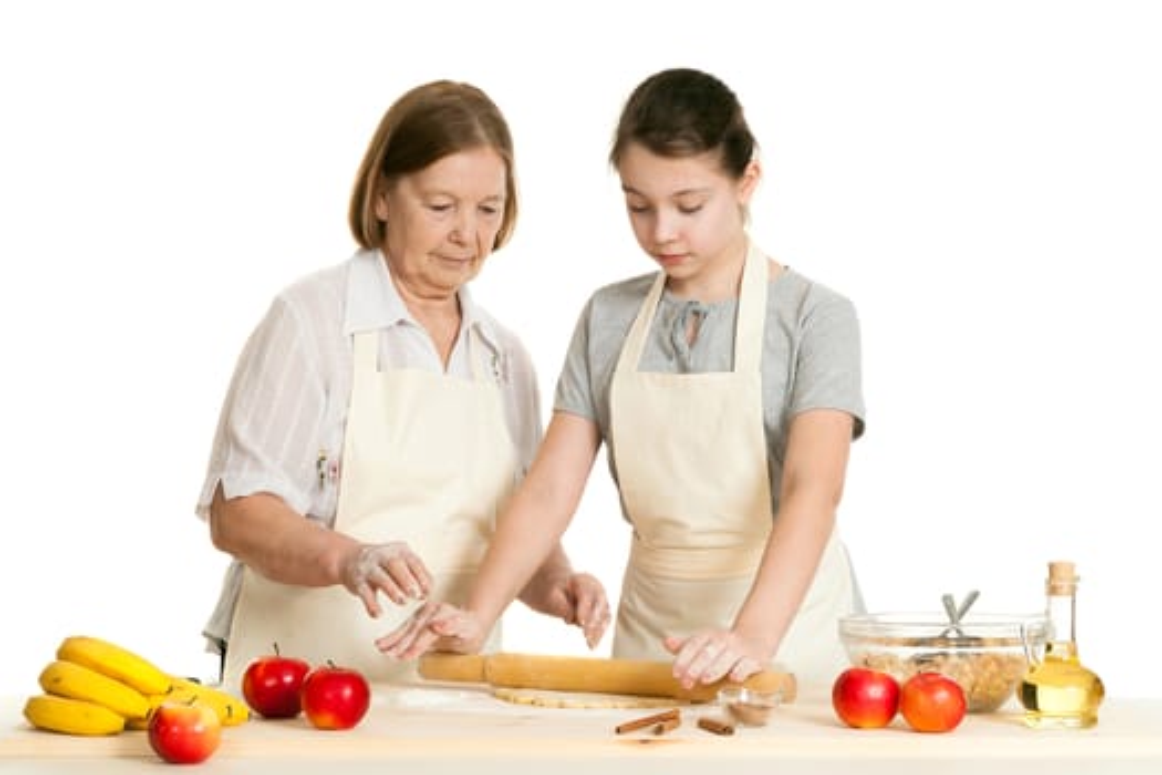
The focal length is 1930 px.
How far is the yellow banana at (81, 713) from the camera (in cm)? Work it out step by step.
Edges: (23, 709), (125, 728)
Physical size ≈ 12.5 cm
Size in pixels = √((125 − 23)² + (728 − 709)²) = 104 px
Distance = focal length × physical size ÷ size in pixels = 1930 × 12.5 ÷ 104 = 232.0 cm
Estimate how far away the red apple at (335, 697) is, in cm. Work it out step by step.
Edges: (301, 697), (371, 697)
Physical size ≈ 8.6 cm
Size in pixels = 371 − 301 = 70 px
Distance = focal length × physical size ÷ size in pixels = 1930 × 8.6 ÷ 70 = 237.1 cm
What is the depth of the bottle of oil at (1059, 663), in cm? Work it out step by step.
Edges: (1073, 563), (1033, 725)
Physical size ≈ 20.8 cm
Size in pixels = √((1073 − 1033)² + (725 − 563)²) = 167 px
Distance = focal length × physical size ÷ size in pixels = 1930 × 20.8 ÷ 167 = 240.4 cm
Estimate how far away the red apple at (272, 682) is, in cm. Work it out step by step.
Edges: (241, 683), (304, 682)
Physical size ≈ 8.1 cm
Size in pixels = √((304 − 241)² + (683 − 682)²) = 63 px
Distance = focal length × physical size ÷ size in pixels = 1930 × 8.1 ÷ 63 = 248.1 cm
